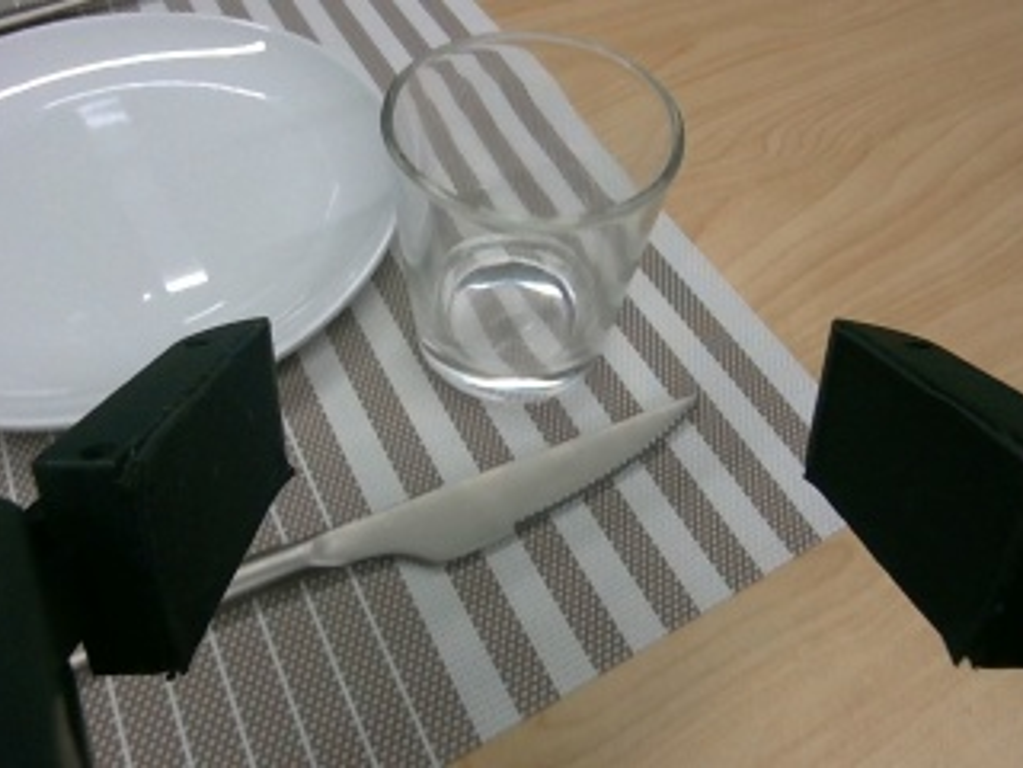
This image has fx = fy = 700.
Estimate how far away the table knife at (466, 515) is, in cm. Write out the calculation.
Real size ≈ 1.9 cm
Edges: (455, 484), (478, 547)
Apparent size = √((478 − 455)² + (547 − 484)²) = 67 px
Depth = focal length × real size ÷ apparent size = 700 × 1.9 ÷ 67 = 19.9 cm
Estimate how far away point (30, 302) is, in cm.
23.0
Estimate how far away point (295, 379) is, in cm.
22.3
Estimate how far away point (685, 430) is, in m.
0.22
